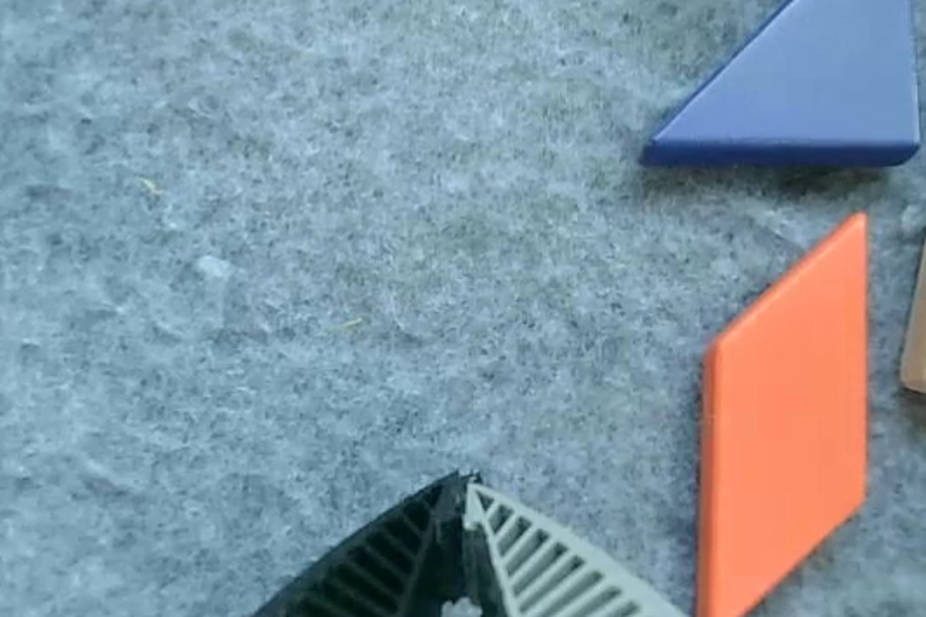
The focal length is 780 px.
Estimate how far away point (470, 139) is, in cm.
14.0
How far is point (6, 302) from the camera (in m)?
0.136
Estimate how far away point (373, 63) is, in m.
0.141
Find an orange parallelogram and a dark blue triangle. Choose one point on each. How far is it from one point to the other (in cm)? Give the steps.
Orange parallelogram: pixel (786, 428), depth ≈ 12.7 cm
Dark blue triangle: pixel (822, 82), depth ≈ 13.1 cm
Offset across the image ≈ 5.8 cm
Depth offset = 13.1 - 12.7 = 0.4 cm
Straight-line distance = √(offset across the image² + depth offset²) = √(5.8² + 0.4²) = 5.8 cm
